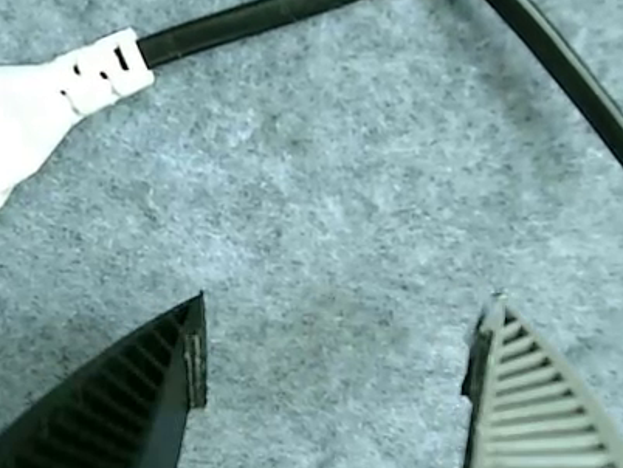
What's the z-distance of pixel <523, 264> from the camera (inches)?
5.6
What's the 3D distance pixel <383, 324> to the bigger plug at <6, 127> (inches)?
3.3
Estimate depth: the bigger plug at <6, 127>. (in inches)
4.3
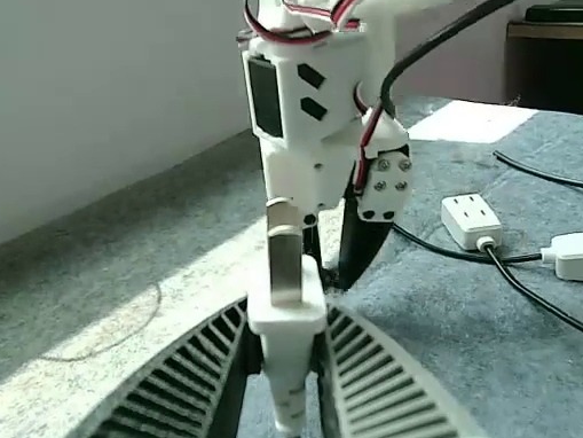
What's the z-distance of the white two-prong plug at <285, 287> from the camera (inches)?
4.3
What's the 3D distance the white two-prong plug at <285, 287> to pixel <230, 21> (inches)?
20.9
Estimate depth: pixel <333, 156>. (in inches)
9.2
